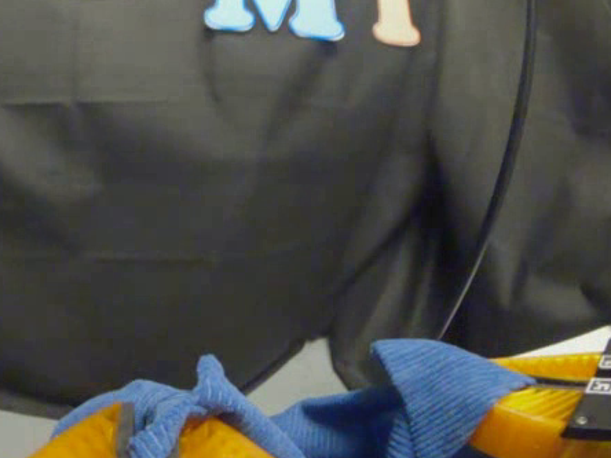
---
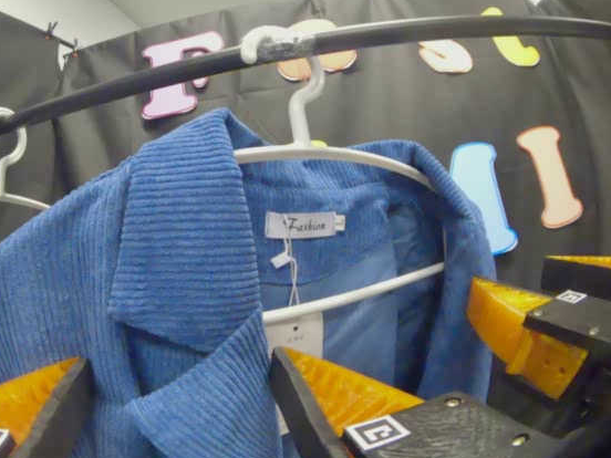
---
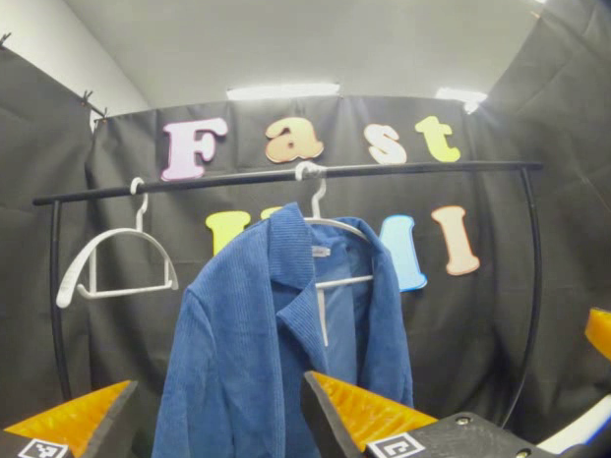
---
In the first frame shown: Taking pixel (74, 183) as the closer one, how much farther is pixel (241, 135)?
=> 3.5 inches behind.
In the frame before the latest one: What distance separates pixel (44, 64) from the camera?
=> Pixel (44, 64) sits about 36.6 inches away.
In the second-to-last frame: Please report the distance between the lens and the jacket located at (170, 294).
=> Roughly 5.3 inches.
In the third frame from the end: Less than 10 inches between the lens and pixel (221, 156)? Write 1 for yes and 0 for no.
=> 0
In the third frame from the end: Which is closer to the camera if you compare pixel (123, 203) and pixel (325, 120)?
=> Pixel (123, 203) is closer to the camera.
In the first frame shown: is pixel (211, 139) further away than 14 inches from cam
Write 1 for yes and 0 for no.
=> 1
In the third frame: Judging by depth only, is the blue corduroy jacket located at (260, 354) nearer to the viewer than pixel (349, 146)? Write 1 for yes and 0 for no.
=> 1
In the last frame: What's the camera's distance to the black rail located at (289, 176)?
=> That's 19.2 inches.
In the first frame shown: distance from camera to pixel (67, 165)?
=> Depth: 21.7 inches.
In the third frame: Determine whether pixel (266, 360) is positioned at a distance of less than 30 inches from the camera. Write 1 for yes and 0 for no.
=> 1
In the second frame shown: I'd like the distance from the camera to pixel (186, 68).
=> Maybe 8.5 inches.
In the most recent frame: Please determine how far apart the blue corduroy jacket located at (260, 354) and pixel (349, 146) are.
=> The distance is about 47.5 inches.
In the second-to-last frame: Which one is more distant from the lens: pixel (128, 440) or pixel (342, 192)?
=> Pixel (342, 192) sits farther back.
